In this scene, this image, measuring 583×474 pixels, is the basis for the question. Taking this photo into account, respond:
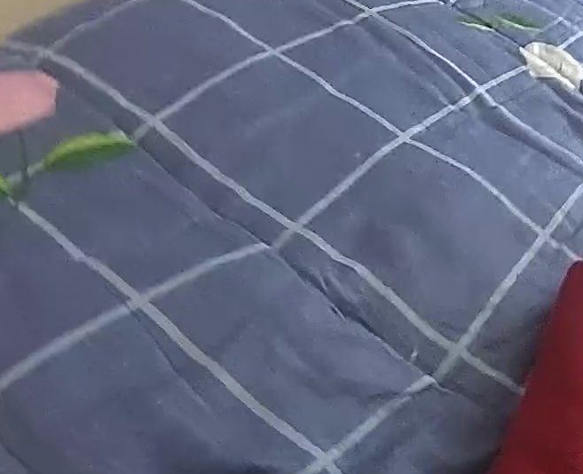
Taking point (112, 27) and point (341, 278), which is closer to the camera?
point (341, 278)

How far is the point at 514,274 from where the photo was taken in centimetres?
23.1

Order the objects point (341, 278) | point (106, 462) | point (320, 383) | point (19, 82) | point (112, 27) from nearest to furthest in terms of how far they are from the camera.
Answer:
point (106, 462) < point (320, 383) < point (341, 278) < point (19, 82) < point (112, 27)

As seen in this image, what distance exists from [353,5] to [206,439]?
0.248 m

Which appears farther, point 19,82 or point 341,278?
point 19,82

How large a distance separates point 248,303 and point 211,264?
18 millimetres

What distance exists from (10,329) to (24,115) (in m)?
0.094

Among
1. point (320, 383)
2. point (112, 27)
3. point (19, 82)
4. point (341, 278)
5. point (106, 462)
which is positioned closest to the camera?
point (106, 462)

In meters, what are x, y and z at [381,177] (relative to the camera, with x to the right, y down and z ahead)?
(0.033, -0.023, 0.249)

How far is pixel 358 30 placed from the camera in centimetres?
31.9

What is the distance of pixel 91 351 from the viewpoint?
17.5 centimetres

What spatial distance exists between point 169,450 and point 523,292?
5.36 inches

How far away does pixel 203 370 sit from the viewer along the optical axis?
0.588 feet

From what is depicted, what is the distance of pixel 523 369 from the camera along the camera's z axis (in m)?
0.204

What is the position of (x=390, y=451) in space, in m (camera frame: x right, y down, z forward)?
(0.027, 0.059, 0.175)

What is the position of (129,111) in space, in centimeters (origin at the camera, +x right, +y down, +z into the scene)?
(-6.2, -4.8, 24.3)

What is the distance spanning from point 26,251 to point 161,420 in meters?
0.069

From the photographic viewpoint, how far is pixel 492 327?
21.3 cm

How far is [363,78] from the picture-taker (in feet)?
0.955

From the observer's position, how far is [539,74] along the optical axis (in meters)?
0.339

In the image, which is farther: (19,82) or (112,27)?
(112,27)

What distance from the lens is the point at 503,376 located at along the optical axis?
0.201 m

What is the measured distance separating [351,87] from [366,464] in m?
0.170
